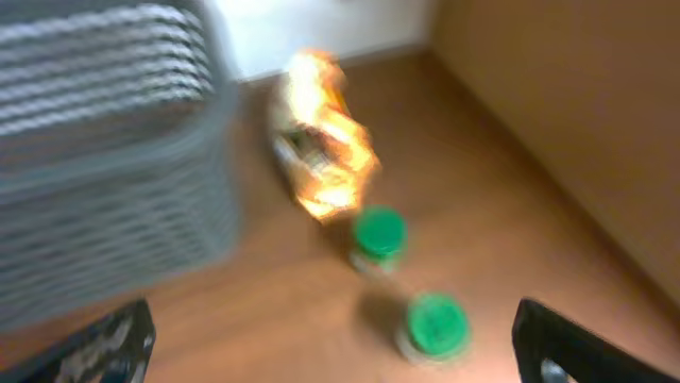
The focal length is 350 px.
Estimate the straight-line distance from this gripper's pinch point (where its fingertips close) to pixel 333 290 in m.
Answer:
0.391

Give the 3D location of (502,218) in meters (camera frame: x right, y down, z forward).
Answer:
(0.262, 0.045, 0.546)

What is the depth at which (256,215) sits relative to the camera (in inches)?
21.04

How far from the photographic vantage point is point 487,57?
26.07 inches

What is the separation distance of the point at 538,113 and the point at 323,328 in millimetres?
503

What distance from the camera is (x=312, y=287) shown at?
474 mm

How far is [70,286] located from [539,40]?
0.729m

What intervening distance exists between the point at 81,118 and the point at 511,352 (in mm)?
700

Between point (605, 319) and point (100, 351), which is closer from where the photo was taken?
point (100, 351)

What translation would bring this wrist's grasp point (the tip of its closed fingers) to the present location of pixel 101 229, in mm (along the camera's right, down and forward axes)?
(-209, 0, 208)

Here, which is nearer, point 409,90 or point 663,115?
point 663,115

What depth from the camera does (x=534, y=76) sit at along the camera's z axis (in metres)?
0.579

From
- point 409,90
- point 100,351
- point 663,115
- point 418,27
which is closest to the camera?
point 100,351

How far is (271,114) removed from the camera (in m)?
0.663

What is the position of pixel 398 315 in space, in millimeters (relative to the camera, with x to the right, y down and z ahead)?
(82, 166, 456)

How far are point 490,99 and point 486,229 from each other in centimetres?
29.6

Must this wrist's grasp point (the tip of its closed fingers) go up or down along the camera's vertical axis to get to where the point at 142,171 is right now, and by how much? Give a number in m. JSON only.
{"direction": "up", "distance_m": 0.049}

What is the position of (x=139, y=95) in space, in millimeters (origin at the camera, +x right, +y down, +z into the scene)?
(-300, -144, 520)

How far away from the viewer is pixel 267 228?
0.523m

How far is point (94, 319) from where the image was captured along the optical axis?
0.439m

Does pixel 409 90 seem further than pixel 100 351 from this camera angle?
Yes

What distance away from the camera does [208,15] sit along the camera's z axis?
1.132ft

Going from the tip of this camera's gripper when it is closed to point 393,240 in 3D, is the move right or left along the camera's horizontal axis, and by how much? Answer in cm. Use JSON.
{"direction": "right", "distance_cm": 7.0}

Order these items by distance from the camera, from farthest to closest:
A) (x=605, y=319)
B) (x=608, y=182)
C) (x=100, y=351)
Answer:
(x=608, y=182) > (x=605, y=319) > (x=100, y=351)

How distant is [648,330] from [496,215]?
0.237 m

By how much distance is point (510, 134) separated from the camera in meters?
0.655

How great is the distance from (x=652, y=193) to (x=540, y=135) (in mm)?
184
